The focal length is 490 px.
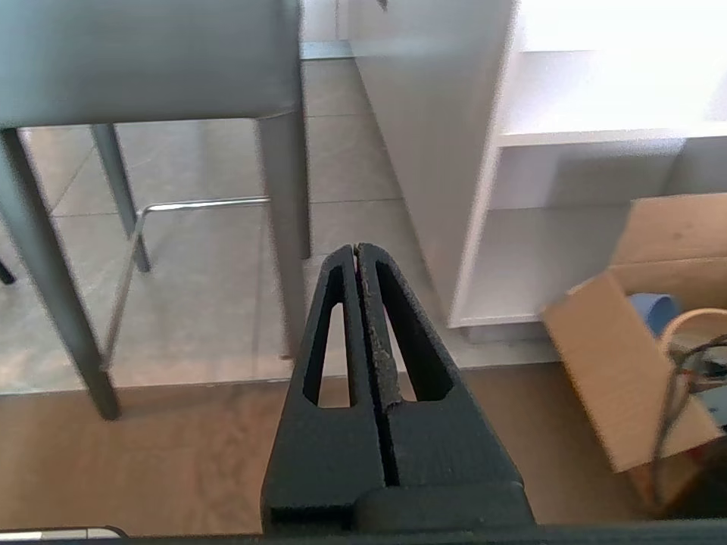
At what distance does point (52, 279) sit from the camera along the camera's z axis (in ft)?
2.11

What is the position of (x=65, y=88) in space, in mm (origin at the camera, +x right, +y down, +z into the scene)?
(-317, -196, 489)

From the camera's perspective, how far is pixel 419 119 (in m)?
1.02

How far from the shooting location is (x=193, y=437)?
2.689 ft

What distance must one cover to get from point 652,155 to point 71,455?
129.5 centimetres

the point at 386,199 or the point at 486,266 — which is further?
the point at 386,199

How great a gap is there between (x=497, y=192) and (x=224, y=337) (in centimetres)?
68.4

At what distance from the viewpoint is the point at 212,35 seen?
18.84 inches

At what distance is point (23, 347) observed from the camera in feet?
3.12

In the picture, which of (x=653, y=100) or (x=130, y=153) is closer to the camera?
(x=653, y=100)

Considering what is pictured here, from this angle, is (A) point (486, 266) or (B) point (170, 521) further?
(A) point (486, 266)

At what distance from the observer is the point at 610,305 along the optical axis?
2.584ft

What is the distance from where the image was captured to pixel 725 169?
3.281 feet

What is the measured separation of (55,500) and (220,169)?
105.8 centimetres

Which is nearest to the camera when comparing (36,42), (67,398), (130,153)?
(36,42)

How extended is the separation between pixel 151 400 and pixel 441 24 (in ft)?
2.75

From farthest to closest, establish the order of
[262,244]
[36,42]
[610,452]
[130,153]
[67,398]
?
[130,153] → [262,244] → [67,398] → [610,452] → [36,42]

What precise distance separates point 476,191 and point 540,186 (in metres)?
0.49

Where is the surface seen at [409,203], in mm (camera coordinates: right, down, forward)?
(105, -162, 1160)

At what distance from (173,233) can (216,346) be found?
439 millimetres

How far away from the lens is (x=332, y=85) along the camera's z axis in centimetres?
205.2

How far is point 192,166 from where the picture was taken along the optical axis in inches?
60.64

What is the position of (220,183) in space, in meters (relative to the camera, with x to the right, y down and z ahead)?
(-0.440, -0.273, 1.468)
